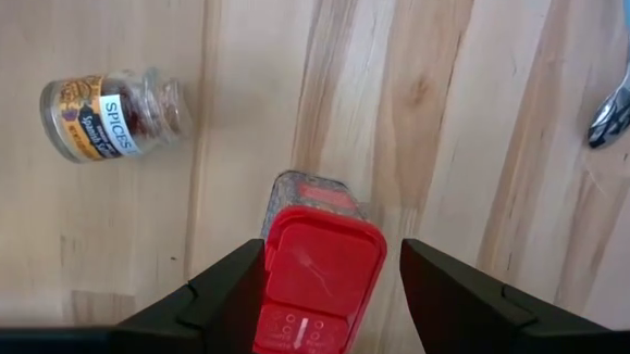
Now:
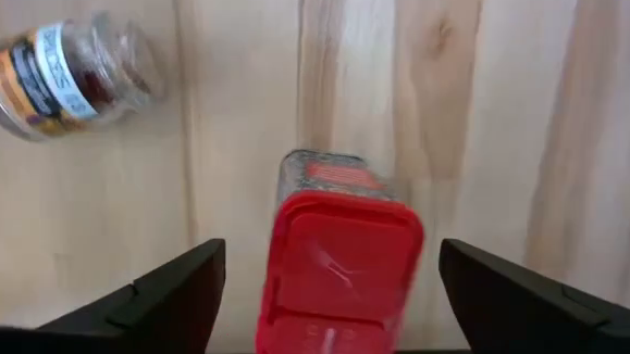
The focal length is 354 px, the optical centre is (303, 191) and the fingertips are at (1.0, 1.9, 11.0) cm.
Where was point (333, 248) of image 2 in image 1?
[314, 253]
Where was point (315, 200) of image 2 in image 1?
[303, 214]
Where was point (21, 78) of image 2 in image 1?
[81, 114]
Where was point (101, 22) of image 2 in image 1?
[152, 75]
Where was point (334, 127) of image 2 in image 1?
[323, 155]
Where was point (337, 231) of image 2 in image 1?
[319, 240]
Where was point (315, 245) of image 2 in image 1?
[300, 250]
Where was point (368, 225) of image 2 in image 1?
[343, 237]
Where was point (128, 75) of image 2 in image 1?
[166, 119]
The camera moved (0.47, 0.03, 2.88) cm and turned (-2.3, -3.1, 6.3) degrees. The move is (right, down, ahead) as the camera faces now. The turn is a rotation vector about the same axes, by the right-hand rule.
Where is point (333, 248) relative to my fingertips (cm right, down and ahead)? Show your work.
Same point in image 1: (314, 253)
Lens distortion: small
Corrected for the turn = (314, 253) rotated by (2.3, 3.1, -6.3) degrees = (339, 236)
Shift in y = 236 − 248 = -12 px
Pixels from centre = 236 − 191 = 45 px
Depth = (focal length × move down − pixels from centre × move ahead) ÷ shift = (354 × 0.03 − 45 × 2.88) ÷ (-12) = (10.62 − 129.6) ÷ (-12) = -118.98 ÷ (-12) = 9.9 cm
Right of the camera = (x − centre x) × depth ÷ focal length = (333 − 303) × 9.9 ÷ 354 = 0.8 cm
Down from the camera = (y − centre y) × depth ÷ focal length = (248 − 191) × 9.9 ÷ 354 = 1.6 cm
Offset = (right, down, depth) − fingertips = (0.8, 1.6, 9.9) − (1.0, 1.9, 11.0) = (-0.2, -0.3, -1.1) cm
If I closed now, would that point be between the fingertips? yes
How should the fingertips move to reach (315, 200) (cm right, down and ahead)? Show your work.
Same point in image 1: (303, 214)
Lens distortion: small
Corrected for the turn = (303, 214) rotated by (2.3, 3.1, -6.3) degrees = (324, 199)
Shift in x = 324 − 315 = 9 px, too small to triangulate
Depth by eye ≈ 10.0 cm
Right of the camera = (x − centre x) × depth ÷ focal length = (315 − 303) × 10.0 ÷ 354 = 0.3 cm
Down from the camera = (y − centre y) × depth ÷ focal length = (200 − 191) × 10.0 ÷ 354 = 0.3 cm
Offset = (right, down, depth) − fingertips = (0.3, 0.3, 10.0) − (1.0, 1.9, 11.0) = (-0.7, -1.6, -1.0) cm
If I closed now, would that point be between the fingertips? no
